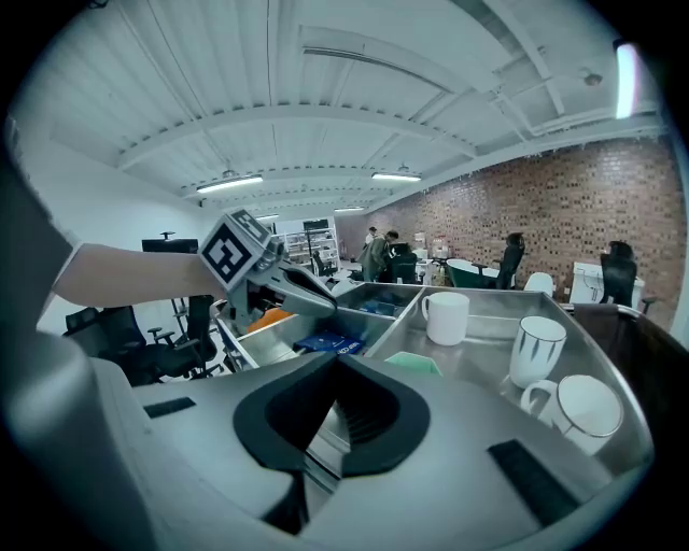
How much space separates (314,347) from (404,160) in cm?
378.9

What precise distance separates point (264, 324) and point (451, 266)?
10.225 feet

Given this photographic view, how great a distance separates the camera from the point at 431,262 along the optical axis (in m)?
2.619

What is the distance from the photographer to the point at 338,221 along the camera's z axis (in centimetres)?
465.3

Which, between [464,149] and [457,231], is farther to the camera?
[457,231]

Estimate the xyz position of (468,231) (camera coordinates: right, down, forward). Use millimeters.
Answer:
(2533, -831, 2742)

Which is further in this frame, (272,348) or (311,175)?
(311,175)

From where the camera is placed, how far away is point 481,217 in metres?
2.431

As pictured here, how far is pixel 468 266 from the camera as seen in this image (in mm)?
2280

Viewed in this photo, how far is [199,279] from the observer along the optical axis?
18.0 cm

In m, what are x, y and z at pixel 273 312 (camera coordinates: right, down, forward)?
(-0.192, 0.110, 0.426)

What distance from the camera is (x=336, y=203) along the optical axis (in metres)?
4.534

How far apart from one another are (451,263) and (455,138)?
7.337 ft

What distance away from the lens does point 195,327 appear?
1.148 m

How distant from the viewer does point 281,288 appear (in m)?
0.197

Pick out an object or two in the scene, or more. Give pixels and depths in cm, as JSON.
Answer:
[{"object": "green cup", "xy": [415, 361], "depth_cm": 16.5}]

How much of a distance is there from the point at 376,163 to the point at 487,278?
115.44 inches

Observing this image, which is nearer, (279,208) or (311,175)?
(311,175)
